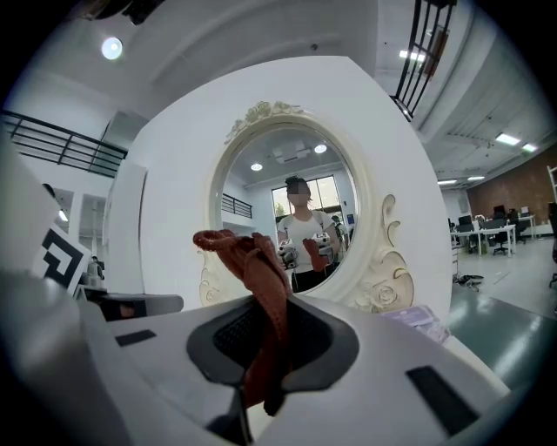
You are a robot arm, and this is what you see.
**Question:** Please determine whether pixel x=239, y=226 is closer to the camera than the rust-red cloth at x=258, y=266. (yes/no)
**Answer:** no

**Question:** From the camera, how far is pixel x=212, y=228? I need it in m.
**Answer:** 0.413 m

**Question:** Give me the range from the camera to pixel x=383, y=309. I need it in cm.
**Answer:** 20.7 cm

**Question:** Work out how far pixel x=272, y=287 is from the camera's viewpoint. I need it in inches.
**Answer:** 3.6 in

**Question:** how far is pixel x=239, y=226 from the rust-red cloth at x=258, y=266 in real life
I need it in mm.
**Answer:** 339 mm

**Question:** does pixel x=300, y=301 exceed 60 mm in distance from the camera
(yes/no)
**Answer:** yes

